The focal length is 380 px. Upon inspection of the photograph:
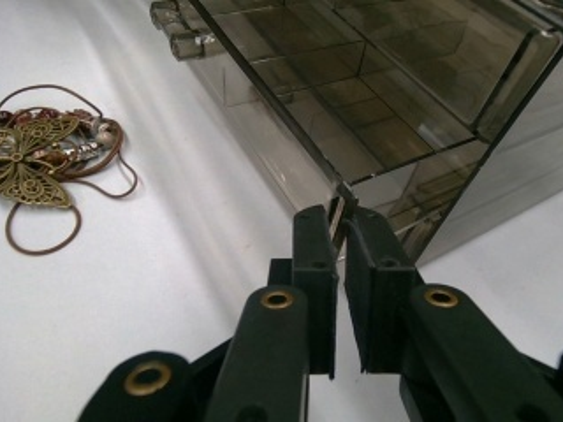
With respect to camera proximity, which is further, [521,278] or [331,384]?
[521,278]

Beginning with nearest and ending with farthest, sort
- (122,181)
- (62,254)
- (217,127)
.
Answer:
(62,254)
(122,181)
(217,127)

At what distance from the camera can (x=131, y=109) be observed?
0.204 meters

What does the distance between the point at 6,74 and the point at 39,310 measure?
146mm

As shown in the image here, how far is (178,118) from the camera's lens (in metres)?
0.203

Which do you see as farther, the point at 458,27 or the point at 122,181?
the point at 122,181

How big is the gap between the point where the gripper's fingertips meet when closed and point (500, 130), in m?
0.052

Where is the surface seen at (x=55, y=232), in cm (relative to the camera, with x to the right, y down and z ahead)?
(-9.0, 0.9, 15.7)

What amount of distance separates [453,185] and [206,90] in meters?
0.159

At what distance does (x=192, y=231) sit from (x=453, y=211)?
0.335ft

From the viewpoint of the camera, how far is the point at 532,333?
145 mm

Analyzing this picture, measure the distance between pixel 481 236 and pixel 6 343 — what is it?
0.191 metres

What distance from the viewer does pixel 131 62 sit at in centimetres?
22.9

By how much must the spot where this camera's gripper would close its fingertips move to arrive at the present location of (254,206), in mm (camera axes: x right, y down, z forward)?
(-27, -8, 61)

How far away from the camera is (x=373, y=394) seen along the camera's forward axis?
0.128 metres

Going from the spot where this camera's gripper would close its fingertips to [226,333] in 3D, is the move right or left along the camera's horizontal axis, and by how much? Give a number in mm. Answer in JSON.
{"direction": "left", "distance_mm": 35}

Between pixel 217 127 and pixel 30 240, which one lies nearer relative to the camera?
pixel 30 240

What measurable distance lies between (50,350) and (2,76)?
0.529 feet

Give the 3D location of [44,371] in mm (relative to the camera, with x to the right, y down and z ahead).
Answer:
(-76, 52, 126)

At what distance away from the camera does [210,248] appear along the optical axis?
15.8 cm

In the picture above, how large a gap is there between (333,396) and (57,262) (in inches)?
4.44

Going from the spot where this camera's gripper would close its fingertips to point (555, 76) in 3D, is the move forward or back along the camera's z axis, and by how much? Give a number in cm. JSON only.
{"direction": "back", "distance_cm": 2.8}

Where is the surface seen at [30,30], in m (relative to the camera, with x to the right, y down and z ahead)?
(-0.152, -0.110, 0.240)

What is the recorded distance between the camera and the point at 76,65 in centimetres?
22.3

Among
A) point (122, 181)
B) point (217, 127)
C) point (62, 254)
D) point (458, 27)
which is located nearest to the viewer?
point (458, 27)

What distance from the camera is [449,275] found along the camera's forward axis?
15.8cm

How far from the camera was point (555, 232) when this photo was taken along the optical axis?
17.7 centimetres
